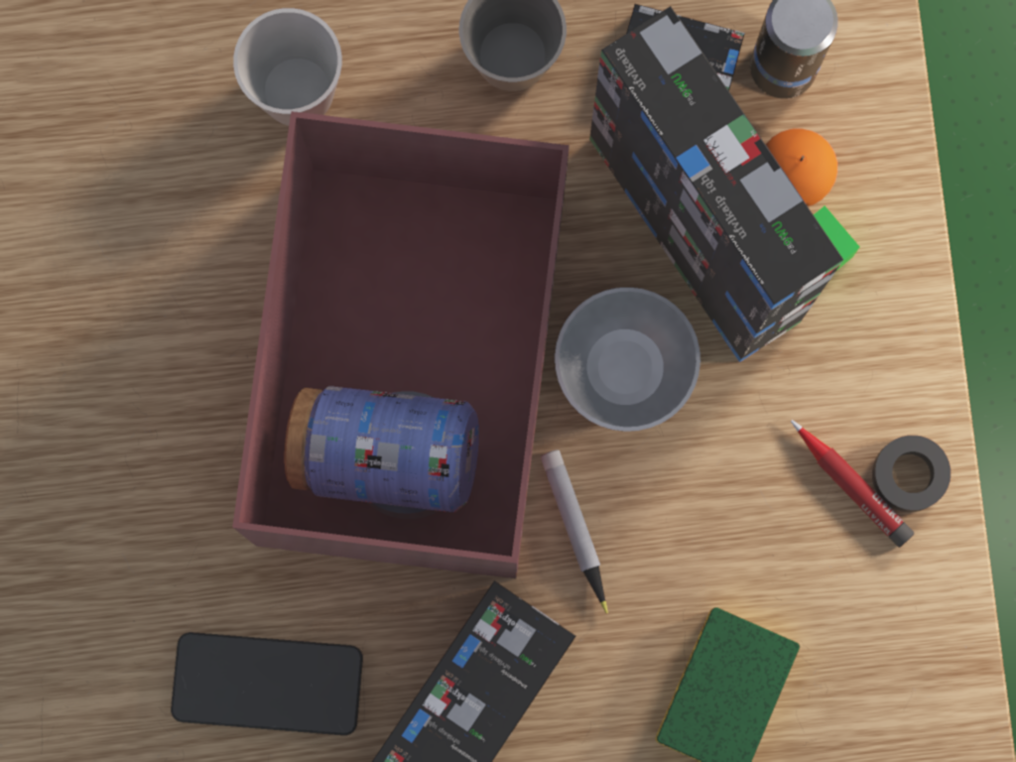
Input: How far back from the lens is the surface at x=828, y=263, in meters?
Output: 1.72 m.
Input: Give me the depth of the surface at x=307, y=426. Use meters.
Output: The camera is 1.84 m from the surface at x=307, y=426.
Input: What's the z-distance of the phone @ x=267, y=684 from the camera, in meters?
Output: Depth: 1.93 m.
